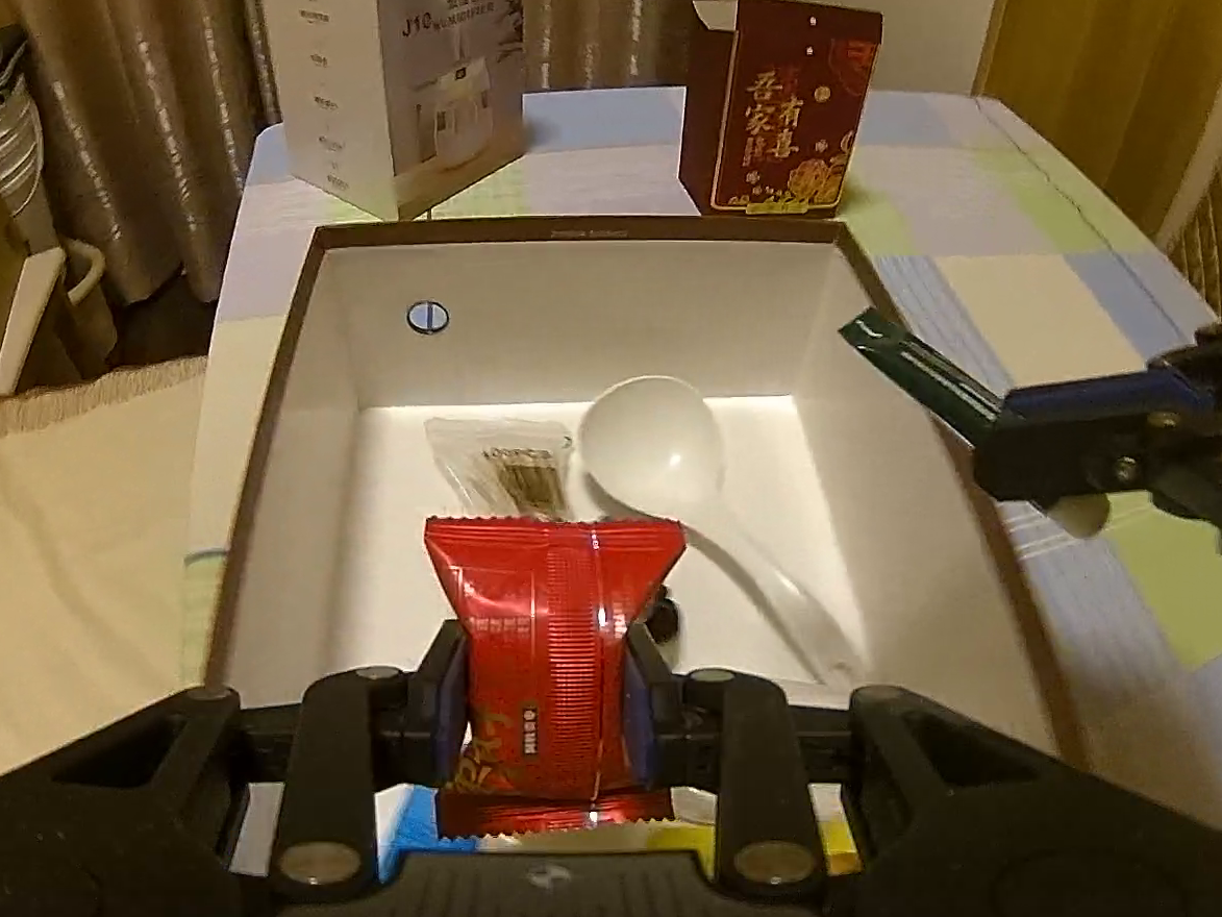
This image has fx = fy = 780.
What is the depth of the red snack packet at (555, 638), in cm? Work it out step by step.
Physical span ≈ 5.5 cm
Edges: (555, 522), (555, 804)
Span in pixels = 804 - 522 = 282 px
Depth = focal length · physical span / span in pixels = 780 · 5.5 / 282 = 15.2 cm
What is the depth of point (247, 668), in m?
0.218
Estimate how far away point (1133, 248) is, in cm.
55.8
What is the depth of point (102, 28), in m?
1.186
